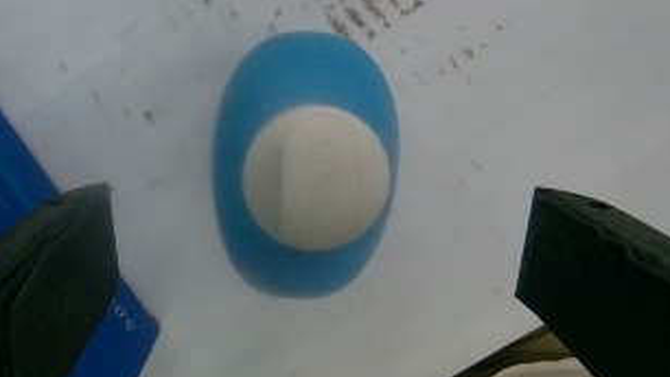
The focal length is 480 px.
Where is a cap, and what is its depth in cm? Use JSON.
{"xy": [314, 176], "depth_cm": 10.0}
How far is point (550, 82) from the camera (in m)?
0.288
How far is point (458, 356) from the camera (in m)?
0.324
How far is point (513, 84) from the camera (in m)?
0.288
